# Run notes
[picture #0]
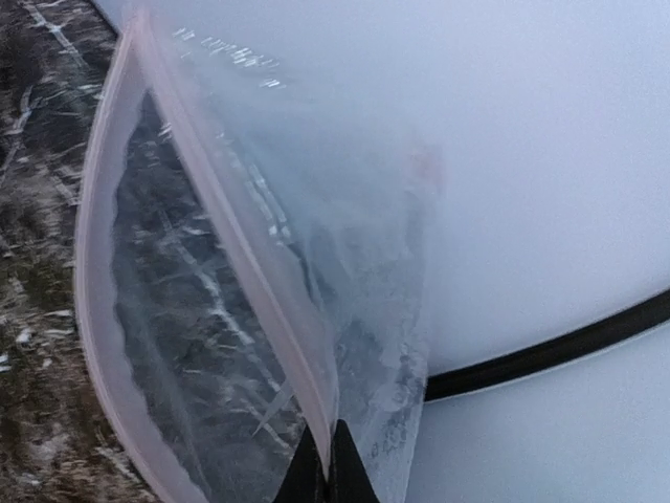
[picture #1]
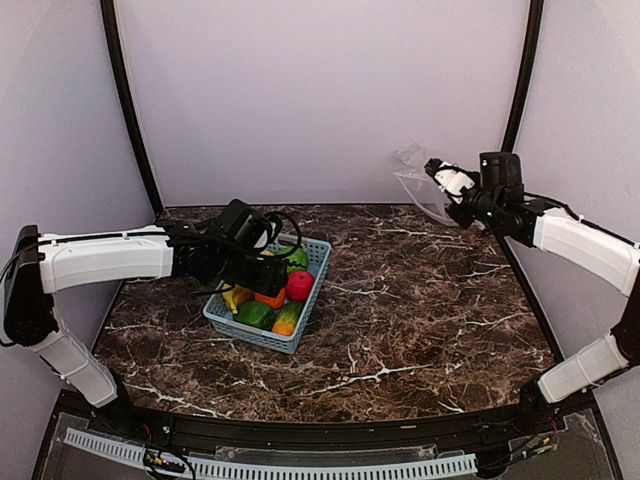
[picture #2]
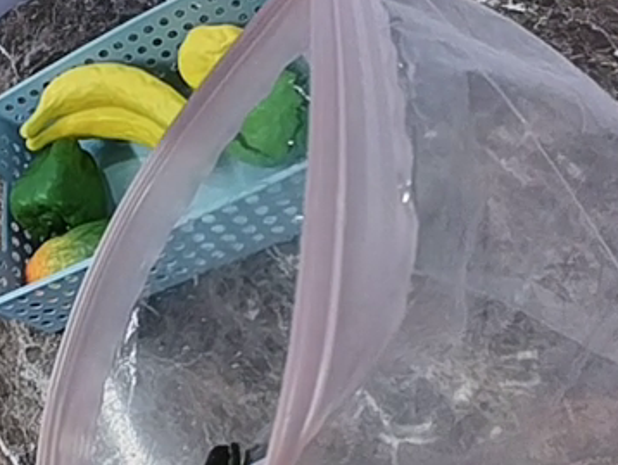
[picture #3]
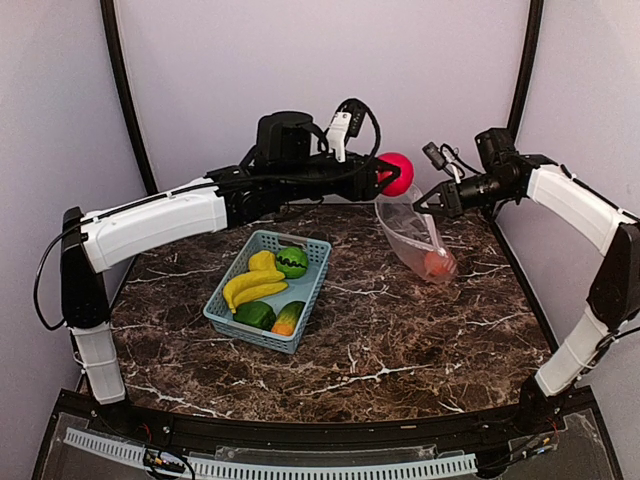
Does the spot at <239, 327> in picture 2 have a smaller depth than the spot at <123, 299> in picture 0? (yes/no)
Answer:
no
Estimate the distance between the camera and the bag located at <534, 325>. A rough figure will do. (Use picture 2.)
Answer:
about 0.34 metres
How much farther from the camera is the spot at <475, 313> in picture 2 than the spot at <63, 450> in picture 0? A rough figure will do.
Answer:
0.15 metres
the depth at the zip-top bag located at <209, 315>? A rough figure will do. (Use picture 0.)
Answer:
about 0.36 metres
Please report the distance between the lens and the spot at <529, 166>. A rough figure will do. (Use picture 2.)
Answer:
about 0.37 metres
